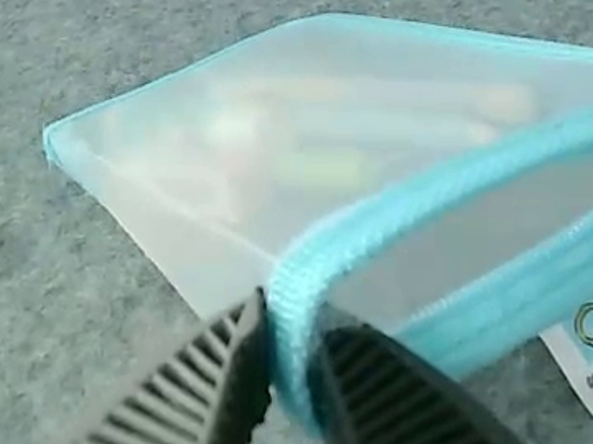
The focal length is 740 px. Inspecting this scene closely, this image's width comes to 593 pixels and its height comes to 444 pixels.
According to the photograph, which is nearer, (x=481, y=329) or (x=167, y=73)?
(x=481, y=329)

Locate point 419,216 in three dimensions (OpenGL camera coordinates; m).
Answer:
(0.020, 0.001, -0.120)

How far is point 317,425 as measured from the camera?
116 millimetres

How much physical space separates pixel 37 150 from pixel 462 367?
0.22 m

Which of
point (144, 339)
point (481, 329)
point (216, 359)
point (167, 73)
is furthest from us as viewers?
point (167, 73)

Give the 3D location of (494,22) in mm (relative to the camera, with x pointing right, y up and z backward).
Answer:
(76, 77, -276)

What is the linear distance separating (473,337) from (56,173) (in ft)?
0.67

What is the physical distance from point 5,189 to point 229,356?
0.21 metres

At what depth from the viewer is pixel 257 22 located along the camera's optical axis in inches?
12.52

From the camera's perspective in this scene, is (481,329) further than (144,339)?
No

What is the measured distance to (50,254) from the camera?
26.9 centimetres

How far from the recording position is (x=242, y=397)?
10.7cm

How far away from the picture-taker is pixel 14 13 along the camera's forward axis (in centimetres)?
36.8

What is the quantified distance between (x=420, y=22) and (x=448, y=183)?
7.20 inches

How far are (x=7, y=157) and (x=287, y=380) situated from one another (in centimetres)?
22.4

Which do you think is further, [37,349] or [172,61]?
[172,61]

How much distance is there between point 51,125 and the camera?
28.1cm

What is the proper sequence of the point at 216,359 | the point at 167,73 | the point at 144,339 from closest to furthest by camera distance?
the point at 216,359
the point at 144,339
the point at 167,73

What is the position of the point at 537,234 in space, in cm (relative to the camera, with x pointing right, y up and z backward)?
(4.5, -0.2, -13.8)

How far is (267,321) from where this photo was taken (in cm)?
12.2

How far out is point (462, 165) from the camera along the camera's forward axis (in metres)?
0.13

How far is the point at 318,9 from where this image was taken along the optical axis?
0.31 metres
